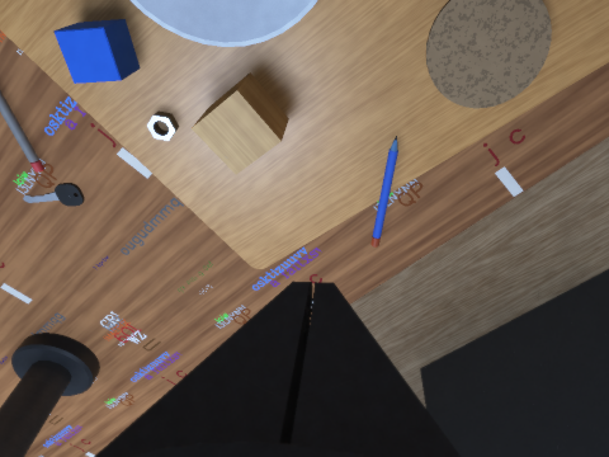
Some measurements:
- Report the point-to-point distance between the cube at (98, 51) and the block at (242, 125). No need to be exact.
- About 10 centimeters.
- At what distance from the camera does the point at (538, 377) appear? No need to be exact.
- Approximately 124 centimeters.
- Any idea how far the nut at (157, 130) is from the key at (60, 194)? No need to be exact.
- ~12 centimeters
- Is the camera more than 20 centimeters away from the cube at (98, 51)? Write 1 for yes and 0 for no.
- 1
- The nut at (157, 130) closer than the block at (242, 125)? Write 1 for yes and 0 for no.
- 0
